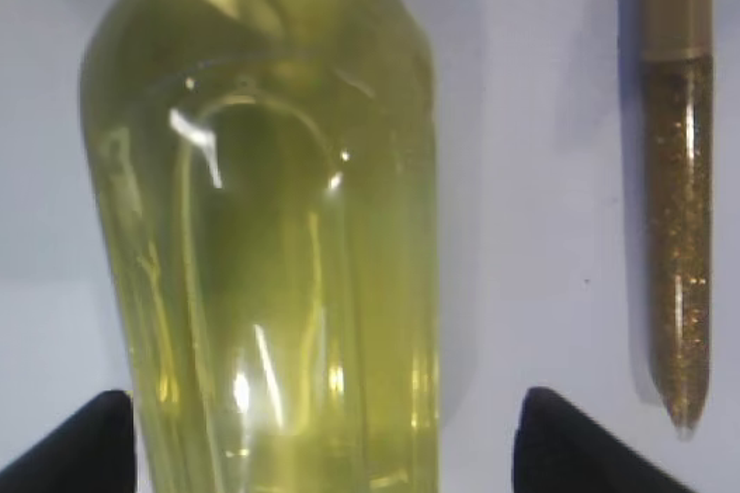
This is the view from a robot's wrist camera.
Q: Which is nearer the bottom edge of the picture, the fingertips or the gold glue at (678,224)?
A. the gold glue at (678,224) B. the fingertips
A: B.
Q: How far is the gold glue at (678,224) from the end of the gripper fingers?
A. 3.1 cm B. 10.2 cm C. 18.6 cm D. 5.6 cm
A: B.
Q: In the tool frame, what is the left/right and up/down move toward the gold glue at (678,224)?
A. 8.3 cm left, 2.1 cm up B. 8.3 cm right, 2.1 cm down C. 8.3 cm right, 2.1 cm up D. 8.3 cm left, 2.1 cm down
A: C.
